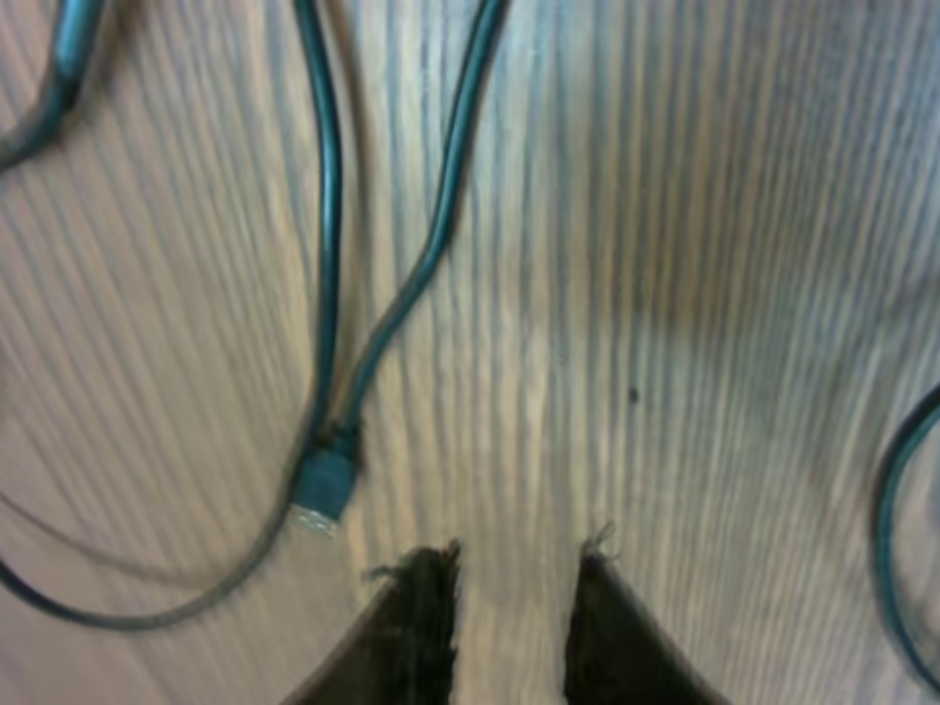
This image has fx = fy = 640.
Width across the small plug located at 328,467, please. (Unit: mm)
18 millimeters
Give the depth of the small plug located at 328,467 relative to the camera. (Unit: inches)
7.5 inches
